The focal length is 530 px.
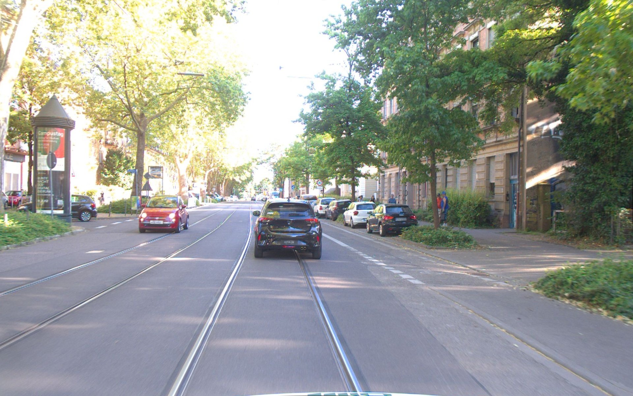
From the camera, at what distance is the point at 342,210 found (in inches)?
1537

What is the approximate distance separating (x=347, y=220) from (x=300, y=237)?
1955 cm

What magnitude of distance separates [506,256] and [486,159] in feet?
46.7

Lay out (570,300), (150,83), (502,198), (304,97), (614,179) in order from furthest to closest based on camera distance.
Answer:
(150,83), (304,97), (502,198), (614,179), (570,300)

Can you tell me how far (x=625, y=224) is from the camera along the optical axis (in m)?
18.4

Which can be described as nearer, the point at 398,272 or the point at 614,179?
the point at 398,272

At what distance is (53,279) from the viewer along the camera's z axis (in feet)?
31.6

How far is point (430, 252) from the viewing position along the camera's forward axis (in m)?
16.9

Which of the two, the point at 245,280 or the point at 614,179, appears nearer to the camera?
the point at 245,280

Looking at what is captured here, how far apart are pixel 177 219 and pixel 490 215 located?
15.8 meters

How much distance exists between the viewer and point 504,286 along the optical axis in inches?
386

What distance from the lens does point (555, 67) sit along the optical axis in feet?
26.6

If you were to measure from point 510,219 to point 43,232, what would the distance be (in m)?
20.6

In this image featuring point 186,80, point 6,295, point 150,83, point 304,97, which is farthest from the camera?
point 186,80

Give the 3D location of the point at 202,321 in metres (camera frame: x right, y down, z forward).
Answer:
(-1.47, 1.49, 6.58)

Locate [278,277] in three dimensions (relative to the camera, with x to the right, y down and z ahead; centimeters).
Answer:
(-83, 151, 1027)

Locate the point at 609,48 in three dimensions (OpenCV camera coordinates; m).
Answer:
(4.22, -2.04, 7.80)

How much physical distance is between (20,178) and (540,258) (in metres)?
48.1

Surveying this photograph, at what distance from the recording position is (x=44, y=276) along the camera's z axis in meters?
9.85

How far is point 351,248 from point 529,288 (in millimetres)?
7100

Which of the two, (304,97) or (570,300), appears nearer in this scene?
(570,300)

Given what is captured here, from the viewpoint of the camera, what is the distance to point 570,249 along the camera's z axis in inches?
665

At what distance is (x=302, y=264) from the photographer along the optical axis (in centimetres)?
1240
